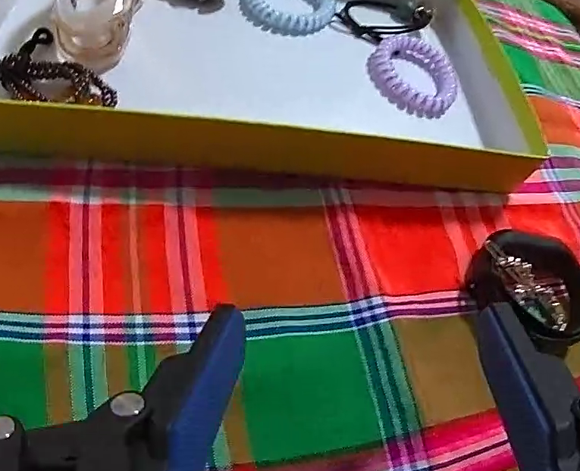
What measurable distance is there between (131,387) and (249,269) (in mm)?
60

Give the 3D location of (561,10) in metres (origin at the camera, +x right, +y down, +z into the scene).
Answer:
(0.334, -0.280, 0.462)

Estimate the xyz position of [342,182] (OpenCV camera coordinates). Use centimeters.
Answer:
(2.2, -2.2, 19.7)

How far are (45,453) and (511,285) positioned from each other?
173 mm

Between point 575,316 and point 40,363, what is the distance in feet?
0.703

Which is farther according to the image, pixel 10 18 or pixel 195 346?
pixel 10 18

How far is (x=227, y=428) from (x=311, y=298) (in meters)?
0.056

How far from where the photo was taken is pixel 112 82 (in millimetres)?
192

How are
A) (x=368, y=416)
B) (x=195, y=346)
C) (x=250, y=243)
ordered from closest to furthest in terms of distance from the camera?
(x=195, y=346)
(x=368, y=416)
(x=250, y=243)

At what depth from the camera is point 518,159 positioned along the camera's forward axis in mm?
191

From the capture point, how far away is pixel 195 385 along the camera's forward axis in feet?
0.293

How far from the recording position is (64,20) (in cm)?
16.2

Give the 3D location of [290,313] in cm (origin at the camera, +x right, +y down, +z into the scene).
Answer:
(0.0, 2.8, 16.5)

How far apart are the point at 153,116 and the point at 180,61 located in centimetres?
7.0

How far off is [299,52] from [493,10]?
0.674 ft

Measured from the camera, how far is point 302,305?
167mm

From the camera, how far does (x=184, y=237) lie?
0.553ft

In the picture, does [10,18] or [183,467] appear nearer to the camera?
[183,467]

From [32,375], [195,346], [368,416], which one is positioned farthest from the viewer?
[368,416]

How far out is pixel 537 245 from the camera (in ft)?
0.620

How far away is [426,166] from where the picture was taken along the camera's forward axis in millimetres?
191

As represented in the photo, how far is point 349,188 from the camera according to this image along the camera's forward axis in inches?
7.75

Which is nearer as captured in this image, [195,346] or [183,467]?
[183,467]
